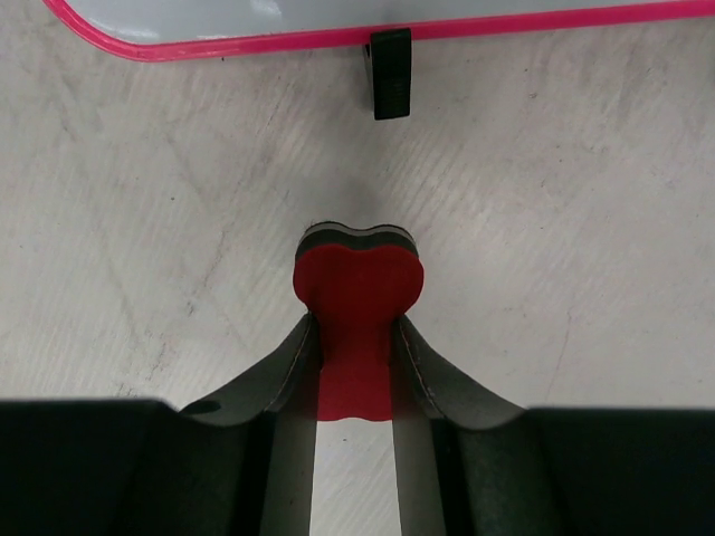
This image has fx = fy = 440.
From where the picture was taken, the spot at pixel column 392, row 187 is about 187 mm away.
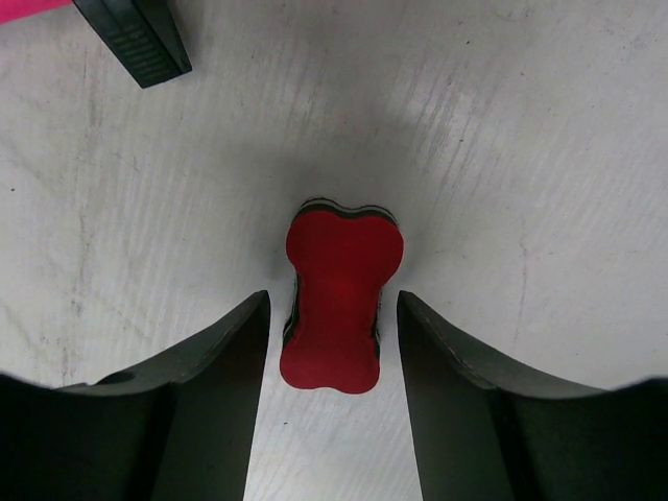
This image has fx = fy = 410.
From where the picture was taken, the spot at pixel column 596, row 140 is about 136 mm away.
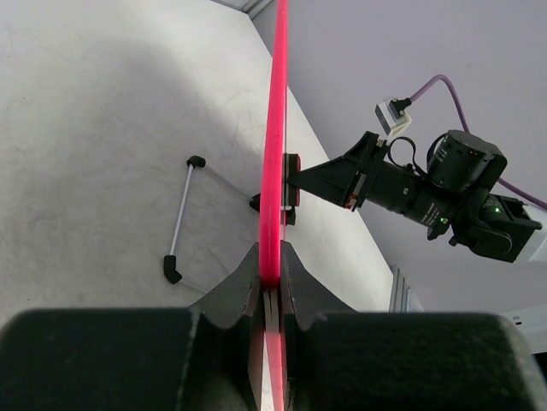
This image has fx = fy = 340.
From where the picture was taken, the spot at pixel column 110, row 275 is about 257 mm away.
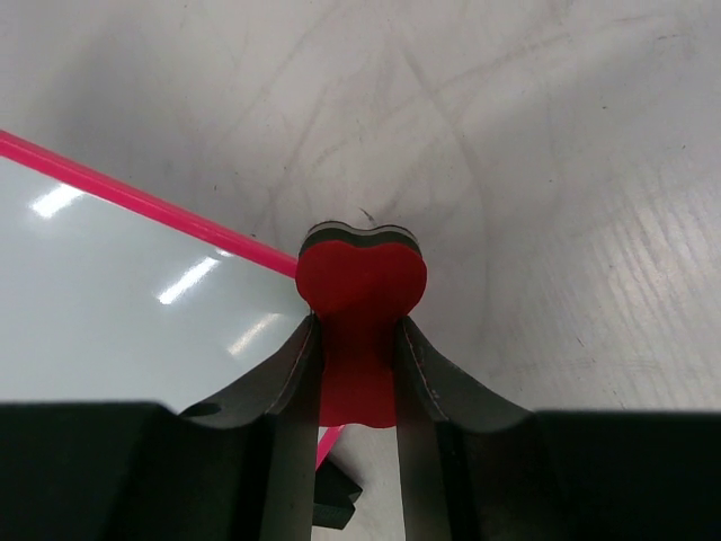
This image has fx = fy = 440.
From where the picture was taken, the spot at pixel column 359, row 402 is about 155 mm away.
